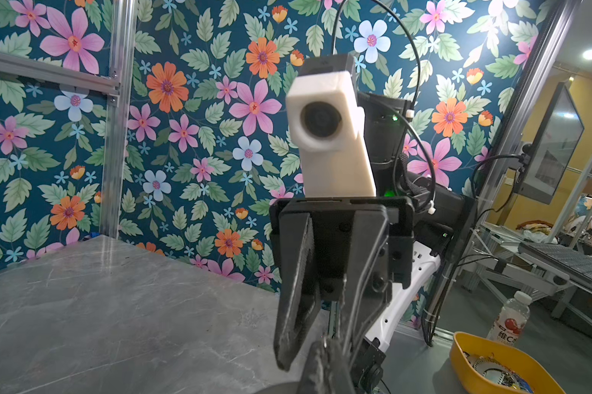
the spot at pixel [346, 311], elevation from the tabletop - 14.7 inches
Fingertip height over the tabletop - 14.6 inches
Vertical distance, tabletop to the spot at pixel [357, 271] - 15.1 inches
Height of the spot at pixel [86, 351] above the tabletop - 0.0 inches
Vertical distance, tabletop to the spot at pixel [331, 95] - 18.1 inches
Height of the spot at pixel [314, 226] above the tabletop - 15.3 inches
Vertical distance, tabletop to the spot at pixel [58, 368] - 0.0 inches
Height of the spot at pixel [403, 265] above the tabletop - 14.7 inches
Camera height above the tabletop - 17.5 inches
